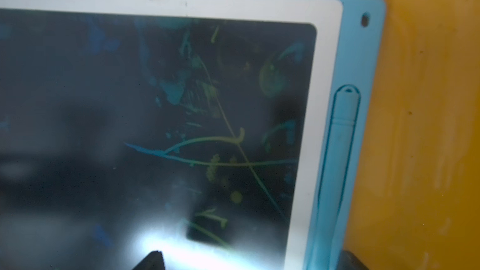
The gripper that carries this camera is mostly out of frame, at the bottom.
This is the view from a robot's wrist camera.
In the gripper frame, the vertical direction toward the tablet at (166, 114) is up.
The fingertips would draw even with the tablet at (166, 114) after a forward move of 3.0 centimeters.
